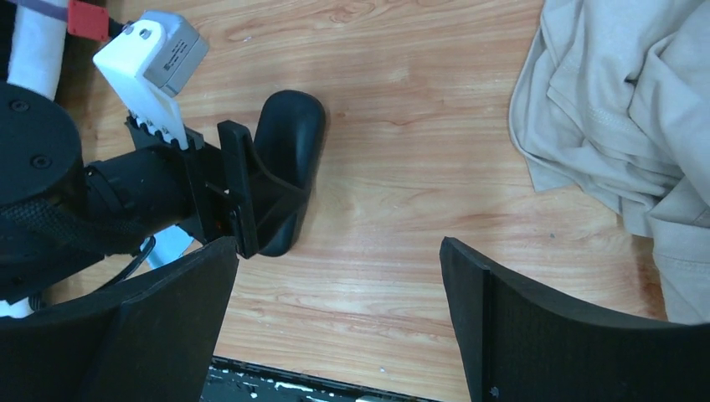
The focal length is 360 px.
remaining end effector advance to the case at (289,151)	17 cm.
the beige fabric at (619,109) range from camera	24 cm.
the case at (289,151) offset left or right of the gripper	5 cm left.
the beige fabric at (619,109) horizontal offset from tool tip	19 cm right.
